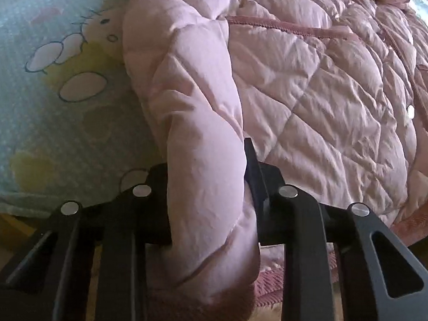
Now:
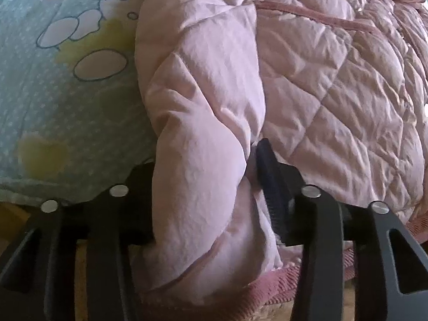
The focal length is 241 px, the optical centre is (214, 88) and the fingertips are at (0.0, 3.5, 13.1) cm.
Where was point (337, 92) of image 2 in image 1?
[308, 100]
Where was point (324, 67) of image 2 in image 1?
[294, 77]
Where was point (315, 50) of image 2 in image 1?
[285, 61]
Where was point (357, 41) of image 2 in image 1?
[331, 49]
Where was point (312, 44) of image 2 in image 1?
[282, 56]
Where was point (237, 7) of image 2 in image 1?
[213, 21]
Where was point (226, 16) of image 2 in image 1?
[206, 26]
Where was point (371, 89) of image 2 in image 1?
[345, 95]
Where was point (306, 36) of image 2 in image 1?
[275, 48]
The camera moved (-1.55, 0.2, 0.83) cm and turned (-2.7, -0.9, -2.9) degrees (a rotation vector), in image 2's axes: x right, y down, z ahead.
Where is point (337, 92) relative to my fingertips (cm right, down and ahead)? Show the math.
In image 1: (308, 100)
Lens distortion: too large to triangulate
Depth ≈ 13.6 cm
Right of the camera ≈ 7.7 cm
Down from the camera ≈ 0.3 cm
From the fingertips = (right, down, depth) - fingertips = (7.7, 0.3, 13.6) - (0.0, 3.5, 13.1) = (7.7, -3.2, 0.5) cm
Between the fingers? no
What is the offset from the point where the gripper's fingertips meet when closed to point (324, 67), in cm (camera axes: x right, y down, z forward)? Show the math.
In image 1: (294, 77)
Lens distortion: too large to triangulate
Depth ≈ 14.3 cm
Right of the camera ≈ 7.1 cm
Down from the camera ≈ -1.4 cm
From the fingertips = (right, down, depth) - fingertips = (7.1, -1.4, 14.3) - (0.0, 3.5, 13.1) = (7.1, -4.9, 1.2) cm
Between the fingers? no
